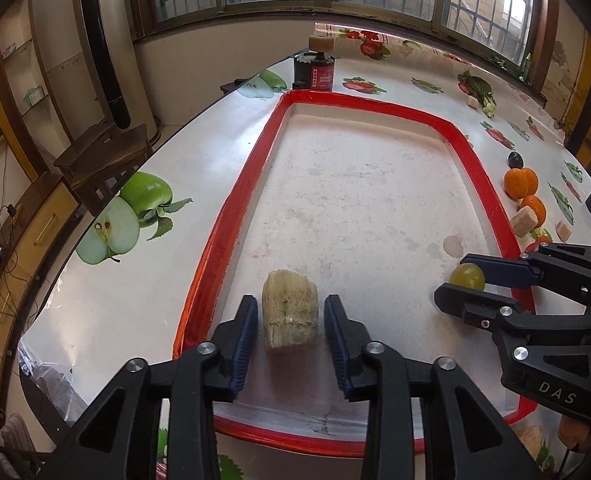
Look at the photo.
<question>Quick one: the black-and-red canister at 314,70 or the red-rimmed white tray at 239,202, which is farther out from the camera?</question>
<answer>The black-and-red canister</answer>
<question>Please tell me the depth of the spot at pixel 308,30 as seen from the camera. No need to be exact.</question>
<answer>Approximately 93 cm</answer>
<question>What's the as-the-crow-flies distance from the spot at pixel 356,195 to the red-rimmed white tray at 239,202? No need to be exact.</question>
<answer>Approximately 9 cm</answer>
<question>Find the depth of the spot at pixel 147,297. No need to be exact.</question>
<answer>Approximately 13 cm</answer>
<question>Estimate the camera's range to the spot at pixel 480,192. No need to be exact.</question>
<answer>Approximately 17 cm</answer>
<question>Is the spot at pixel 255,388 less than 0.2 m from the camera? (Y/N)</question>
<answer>Y</answer>
